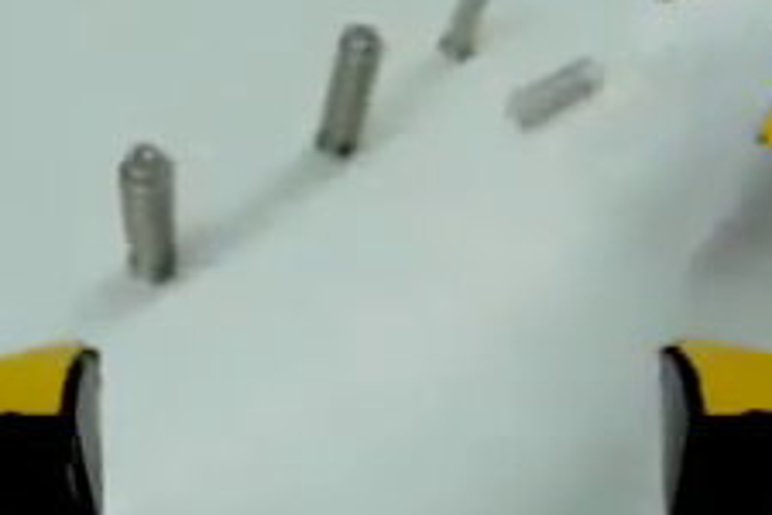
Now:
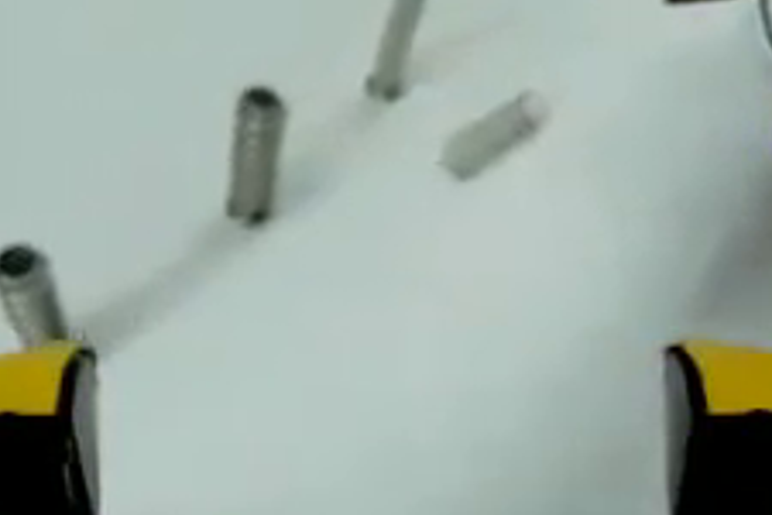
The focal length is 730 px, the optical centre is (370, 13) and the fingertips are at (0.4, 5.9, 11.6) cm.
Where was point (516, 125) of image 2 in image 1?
[572, 87]
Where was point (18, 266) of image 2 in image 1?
[142, 170]
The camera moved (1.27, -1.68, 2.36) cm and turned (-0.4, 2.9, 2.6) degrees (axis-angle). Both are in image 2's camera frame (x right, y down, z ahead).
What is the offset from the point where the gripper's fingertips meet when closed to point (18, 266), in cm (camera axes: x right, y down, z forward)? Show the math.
Match in image 1: (142, 170)
Lens distortion: too large to triangulate
Estimated depth ≈ 15.7 cm
Right of the camera ≈ -8.6 cm
Down from the camera ≈ 6.2 cm
From the fingertips = (right, down, depth) − fingertips = (-8.6, 6.2, 15.7) − (0.4, 5.9, 11.6) = (-9.0, 0.3, 4.1) cm
If I closed now, would that point be between the fingertips? no
